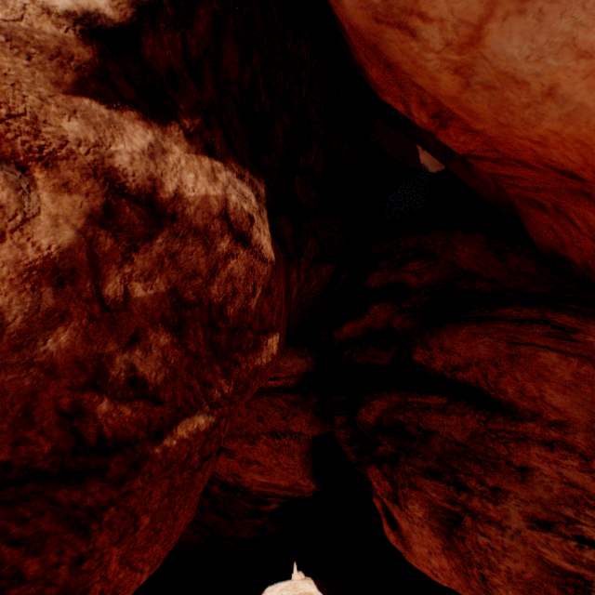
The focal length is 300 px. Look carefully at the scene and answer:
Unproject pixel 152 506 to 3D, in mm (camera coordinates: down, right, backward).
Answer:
(3127, -2166, -4457)

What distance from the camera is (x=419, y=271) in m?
8.02

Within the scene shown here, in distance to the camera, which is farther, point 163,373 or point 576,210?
point 576,210

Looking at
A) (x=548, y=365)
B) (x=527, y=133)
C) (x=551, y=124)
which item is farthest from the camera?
(x=548, y=365)

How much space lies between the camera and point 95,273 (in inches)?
120

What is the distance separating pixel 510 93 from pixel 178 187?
3.89m

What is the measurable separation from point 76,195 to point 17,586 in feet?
13.2

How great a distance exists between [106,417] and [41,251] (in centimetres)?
191

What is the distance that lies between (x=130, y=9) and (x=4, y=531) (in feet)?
18.5

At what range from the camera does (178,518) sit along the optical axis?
547 centimetres

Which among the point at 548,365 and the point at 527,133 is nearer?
the point at 527,133

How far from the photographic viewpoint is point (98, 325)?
10.3 feet

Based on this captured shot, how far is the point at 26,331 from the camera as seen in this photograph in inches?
101

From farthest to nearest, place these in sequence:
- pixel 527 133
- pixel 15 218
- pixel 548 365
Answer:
pixel 548 365 → pixel 527 133 → pixel 15 218

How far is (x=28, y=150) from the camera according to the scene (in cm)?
259

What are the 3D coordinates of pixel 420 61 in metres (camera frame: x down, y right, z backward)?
(-2.70, 1.41, -3.41)

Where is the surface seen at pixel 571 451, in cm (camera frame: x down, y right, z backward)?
(280, 498, -541)

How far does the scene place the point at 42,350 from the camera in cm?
268

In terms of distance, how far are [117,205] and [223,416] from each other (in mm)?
3828

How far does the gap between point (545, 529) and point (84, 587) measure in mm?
7287

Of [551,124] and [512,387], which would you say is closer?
[551,124]

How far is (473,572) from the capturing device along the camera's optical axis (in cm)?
559

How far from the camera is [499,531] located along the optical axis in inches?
216
